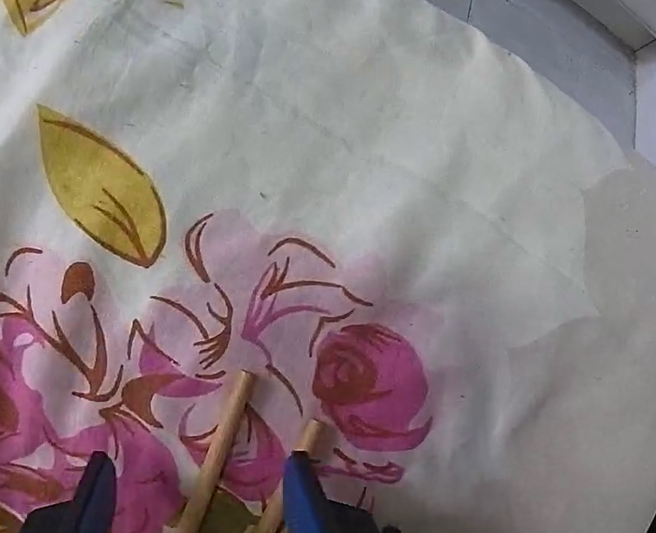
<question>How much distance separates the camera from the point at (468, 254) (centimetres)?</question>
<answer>Roughly 14.3 centimetres.</answer>
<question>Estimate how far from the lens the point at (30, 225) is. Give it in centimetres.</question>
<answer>Roughly 11.6 centimetres.</answer>
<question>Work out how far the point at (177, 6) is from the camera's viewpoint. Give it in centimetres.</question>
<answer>Roughly 13.0 centimetres.</answer>
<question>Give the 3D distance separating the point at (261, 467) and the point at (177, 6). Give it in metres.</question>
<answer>Roughly 0.133 metres.</answer>
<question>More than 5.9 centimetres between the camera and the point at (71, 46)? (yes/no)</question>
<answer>Yes.</answer>
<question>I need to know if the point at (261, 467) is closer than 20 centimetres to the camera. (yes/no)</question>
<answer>Yes.</answer>
